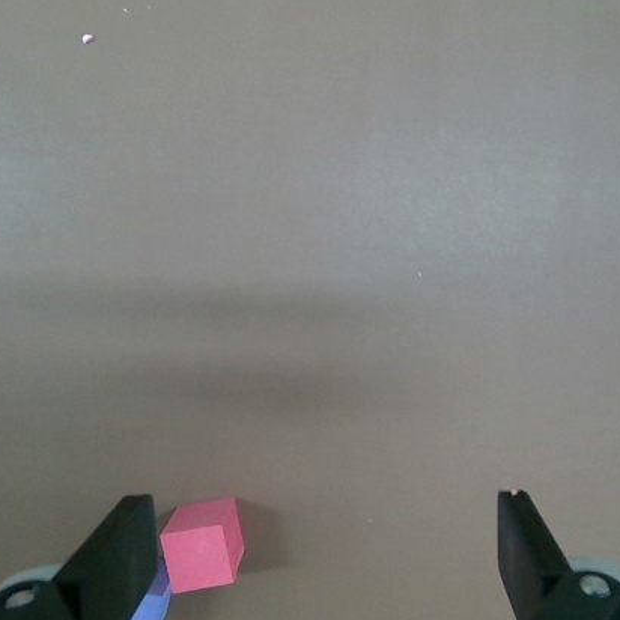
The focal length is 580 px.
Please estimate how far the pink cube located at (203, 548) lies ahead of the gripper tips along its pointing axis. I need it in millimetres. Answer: 351 mm.
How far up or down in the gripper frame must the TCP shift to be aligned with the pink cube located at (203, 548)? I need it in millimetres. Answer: Down: 224 mm.
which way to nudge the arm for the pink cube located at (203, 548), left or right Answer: Left.
